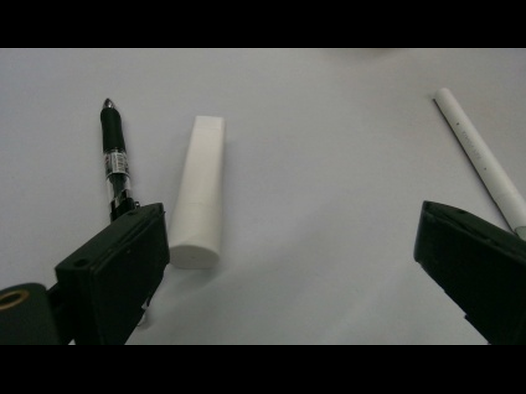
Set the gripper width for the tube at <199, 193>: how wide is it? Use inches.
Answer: 0.8 in
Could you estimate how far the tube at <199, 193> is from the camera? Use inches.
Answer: 5.1 in
